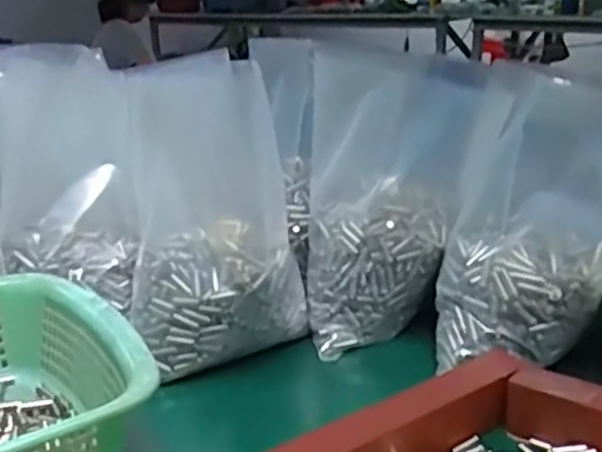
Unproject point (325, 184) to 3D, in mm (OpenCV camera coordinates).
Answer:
(19, -34, 583)

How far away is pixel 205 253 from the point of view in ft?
1.75

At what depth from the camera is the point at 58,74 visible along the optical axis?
0.58 metres

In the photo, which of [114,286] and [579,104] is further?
[114,286]

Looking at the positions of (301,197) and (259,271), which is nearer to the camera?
(259,271)

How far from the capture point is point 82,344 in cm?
48.5

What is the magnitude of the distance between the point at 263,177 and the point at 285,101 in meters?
0.13

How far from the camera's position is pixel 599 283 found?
0.47 meters

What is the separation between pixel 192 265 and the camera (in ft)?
1.71

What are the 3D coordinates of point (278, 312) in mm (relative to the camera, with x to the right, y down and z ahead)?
(-17, 65, 540)

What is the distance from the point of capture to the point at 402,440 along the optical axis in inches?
16.26

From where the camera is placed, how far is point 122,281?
571 millimetres

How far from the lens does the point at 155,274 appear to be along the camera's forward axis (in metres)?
0.52

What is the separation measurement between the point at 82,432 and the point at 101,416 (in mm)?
15

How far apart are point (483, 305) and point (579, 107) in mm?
147

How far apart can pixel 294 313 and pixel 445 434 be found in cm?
17.3

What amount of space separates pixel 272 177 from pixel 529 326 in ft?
0.69

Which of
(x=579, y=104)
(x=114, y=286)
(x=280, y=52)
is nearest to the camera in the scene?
(x=579, y=104)

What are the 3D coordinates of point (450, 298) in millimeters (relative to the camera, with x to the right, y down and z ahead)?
(108, 52, 521)

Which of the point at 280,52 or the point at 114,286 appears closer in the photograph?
the point at 114,286

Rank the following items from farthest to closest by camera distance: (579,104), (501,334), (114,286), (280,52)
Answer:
(280,52)
(114,286)
(501,334)
(579,104)

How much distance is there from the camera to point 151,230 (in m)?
0.58

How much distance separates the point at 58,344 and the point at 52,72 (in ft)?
0.74
